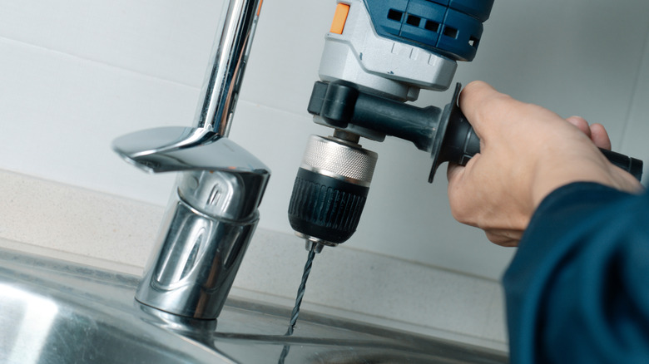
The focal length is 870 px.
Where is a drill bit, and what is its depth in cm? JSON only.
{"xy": [301, 291], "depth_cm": 59.6}
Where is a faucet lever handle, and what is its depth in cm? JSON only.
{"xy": [185, 151], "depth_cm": 48.7}
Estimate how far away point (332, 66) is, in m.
0.575
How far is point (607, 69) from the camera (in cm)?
80.9
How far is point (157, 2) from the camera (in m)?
0.683
